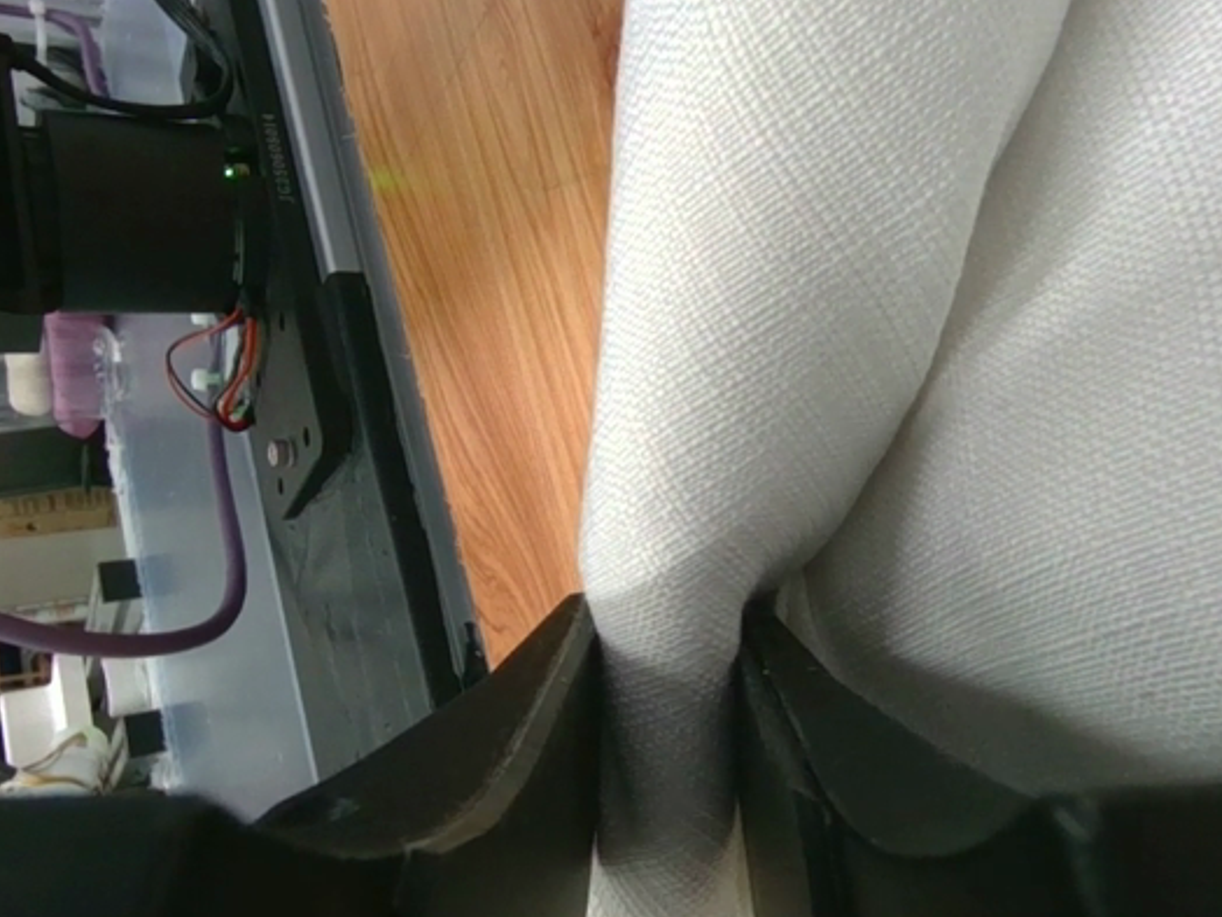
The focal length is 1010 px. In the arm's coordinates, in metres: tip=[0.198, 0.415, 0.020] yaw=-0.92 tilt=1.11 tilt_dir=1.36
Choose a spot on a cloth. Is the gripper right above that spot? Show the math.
Cloth: at (668, 666)
Where the gripper would land: (736, 602)
Offset right in the image ≈ 0.021 m (measured in the arm's xy plane; from this camera angle, the point appears left of the landing spot)
Offset up in the image ≈ 0.001 m
Image right, in the arm's axes = (cos(yaw), sin(yaw)) = (cos(-0.92), sin(-0.92)) = (0.606, -0.796)
Image up, in the arm's axes = (-sin(yaw), cos(yaw)) = (0.796, 0.606)
Move = offset right × image right + offset up × image up = 0.021 × (0.606, -0.796) + 0.001 × (0.796, 0.606) = (0.014, -0.016) m
New position = tip + move = (0.198, 0.415) + (0.014, -0.016) = (0.212, 0.399) m
Distance to move = √(0.014² + (-0.016)²) = 0.021 m
Lined up (within 0.02 m)? 0.021 ≥ 0.02, so no
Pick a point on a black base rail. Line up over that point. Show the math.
Black base rail: at (343, 383)
Where the gripper would land: (736, 602)
Offset right in the image ≈ -0.186 m
Offset up in the image ≈ 0.032 m
Image right, in the arm's axes = (cos(yaw), sin(yaw)) = (cos(-0.92), sin(-0.92)) = (0.606, -0.796)
Image up, in the arm's axes = (-sin(yaw), cos(yaw)) = (0.796, 0.606)
Move = offset right × image right + offset up × image up = -0.186 × (0.606, -0.796) + 0.032 × (0.796, 0.606) = (-0.087, 0.167) m
New position = tip + move = (0.198, 0.415) + (-0.087, 0.167) = (0.111, 0.582) m
Distance to move = √((-0.087)² + 0.167²) = 0.188 m
Lined up before the move (within 0.02 m)? 0.188 ≥ 0.02, so no
